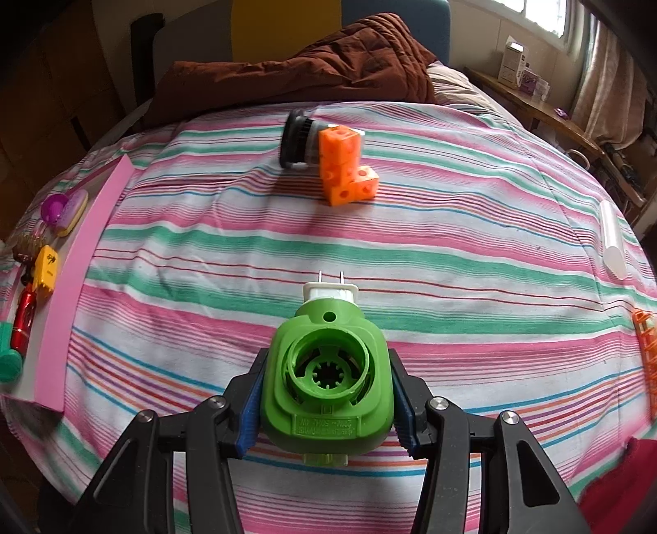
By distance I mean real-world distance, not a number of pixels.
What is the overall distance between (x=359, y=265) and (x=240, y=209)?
0.342 ft

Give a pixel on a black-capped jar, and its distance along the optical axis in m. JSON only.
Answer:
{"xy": [297, 139], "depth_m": 0.177}

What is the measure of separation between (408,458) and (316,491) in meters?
0.046

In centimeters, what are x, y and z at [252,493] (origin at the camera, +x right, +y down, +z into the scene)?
(-3.6, 9.9, 8.7)

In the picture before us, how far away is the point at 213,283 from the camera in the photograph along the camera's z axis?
15.0 centimetres

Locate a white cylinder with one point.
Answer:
(612, 242)

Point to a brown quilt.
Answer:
(296,69)

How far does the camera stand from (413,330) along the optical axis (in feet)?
0.442

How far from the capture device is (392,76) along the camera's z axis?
282 mm

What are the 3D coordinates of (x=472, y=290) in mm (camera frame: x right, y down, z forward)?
(96, 2, 148)

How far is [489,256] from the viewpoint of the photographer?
0.538 ft

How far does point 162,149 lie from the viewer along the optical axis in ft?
0.905

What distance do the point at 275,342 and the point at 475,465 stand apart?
12.0 cm

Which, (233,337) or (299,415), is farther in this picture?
(233,337)

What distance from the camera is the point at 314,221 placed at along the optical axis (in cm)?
17.9

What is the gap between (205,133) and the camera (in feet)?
0.872

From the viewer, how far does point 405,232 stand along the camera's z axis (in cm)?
17.3

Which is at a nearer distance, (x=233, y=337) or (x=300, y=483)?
(x=300, y=483)

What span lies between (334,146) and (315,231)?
0.199 feet

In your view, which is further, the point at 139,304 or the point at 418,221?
the point at 418,221
